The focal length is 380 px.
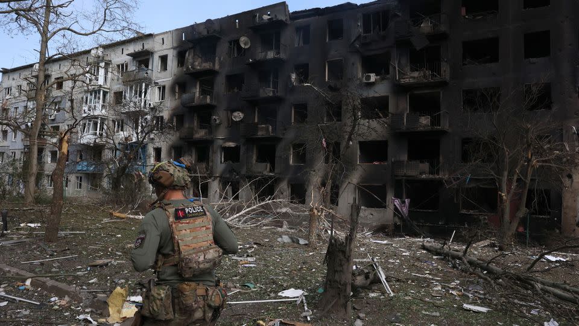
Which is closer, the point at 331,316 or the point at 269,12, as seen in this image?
the point at 331,316

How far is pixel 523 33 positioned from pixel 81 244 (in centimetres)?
2227

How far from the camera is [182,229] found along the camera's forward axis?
310 centimetres

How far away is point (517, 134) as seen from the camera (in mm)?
17375

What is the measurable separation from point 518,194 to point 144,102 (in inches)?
1145

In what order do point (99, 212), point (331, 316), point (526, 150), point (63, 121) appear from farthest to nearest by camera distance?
1. point (63, 121)
2. point (99, 212)
3. point (526, 150)
4. point (331, 316)

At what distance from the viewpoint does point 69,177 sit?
1576 inches

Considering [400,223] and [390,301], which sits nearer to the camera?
[390,301]

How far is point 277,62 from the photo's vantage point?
27500 millimetres

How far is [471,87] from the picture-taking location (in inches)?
819

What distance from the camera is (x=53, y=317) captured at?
5.11 meters

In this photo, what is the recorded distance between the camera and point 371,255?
10.0 meters

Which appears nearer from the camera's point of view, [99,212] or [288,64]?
[99,212]

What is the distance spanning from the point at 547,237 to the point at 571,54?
920 centimetres

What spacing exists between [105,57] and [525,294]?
4090 cm

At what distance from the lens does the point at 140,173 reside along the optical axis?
24906 mm

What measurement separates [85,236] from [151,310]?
944 centimetres

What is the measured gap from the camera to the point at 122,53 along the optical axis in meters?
37.8

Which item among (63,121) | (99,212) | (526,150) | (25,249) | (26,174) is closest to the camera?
(25,249)

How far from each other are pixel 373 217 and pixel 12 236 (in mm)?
17607

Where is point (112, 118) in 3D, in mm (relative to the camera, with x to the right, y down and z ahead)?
(-17388, -4414, 36875)

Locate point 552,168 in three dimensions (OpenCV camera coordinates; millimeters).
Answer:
(12146, 265, 17359)

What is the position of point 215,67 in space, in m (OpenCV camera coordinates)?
(-6.05, -7.83, 30.73)
